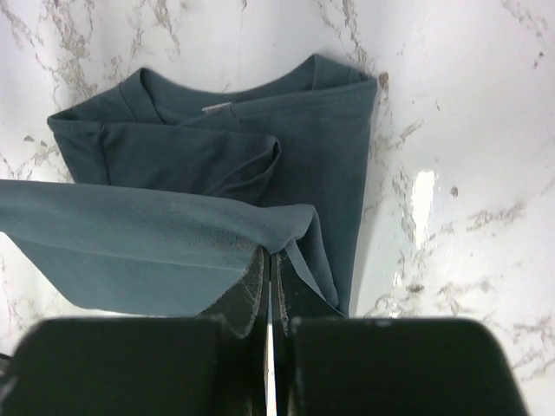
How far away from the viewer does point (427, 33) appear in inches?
8.90

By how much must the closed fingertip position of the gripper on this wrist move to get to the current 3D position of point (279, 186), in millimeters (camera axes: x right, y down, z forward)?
(5, -39, 127)

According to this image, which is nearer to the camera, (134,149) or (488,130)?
(488,130)

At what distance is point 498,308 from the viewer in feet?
0.85

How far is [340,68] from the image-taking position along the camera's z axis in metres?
0.24

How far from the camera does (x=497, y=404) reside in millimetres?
29

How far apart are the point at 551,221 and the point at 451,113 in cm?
10.3

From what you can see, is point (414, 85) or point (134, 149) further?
point (134, 149)

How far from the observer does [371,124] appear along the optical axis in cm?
25.1

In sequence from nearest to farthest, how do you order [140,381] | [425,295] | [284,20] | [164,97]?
1. [140,381]
2. [284,20]
3. [425,295]
4. [164,97]

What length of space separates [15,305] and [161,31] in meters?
0.40

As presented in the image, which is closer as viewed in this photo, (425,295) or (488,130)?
(488,130)

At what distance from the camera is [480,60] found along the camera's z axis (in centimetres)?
22.1

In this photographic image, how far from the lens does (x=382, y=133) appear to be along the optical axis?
25.1 centimetres

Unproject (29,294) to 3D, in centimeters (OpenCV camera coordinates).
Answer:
(-31.0, 10.7, 42.1)

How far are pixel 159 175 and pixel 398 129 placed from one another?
8.14 inches

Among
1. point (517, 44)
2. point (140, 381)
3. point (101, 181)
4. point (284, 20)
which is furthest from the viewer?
point (101, 181)

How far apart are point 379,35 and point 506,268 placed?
0.633 feet

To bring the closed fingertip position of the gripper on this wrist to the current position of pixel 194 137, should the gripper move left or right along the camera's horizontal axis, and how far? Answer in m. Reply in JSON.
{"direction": "left", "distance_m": 0.068}

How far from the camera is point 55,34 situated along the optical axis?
12.29 inches

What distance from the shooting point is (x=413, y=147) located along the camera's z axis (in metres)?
0.25

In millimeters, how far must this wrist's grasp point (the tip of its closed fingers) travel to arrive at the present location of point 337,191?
129

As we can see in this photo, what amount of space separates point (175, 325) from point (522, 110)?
26.7 centimetres

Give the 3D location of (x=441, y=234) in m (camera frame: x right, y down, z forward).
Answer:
(0.126, 0.020, 0.257)

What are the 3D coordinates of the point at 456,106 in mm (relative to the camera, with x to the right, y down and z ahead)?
(125, -71, 232)

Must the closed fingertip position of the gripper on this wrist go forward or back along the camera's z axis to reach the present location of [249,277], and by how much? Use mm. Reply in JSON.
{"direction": "back", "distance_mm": 42}

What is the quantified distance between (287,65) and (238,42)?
4.4 centimetres
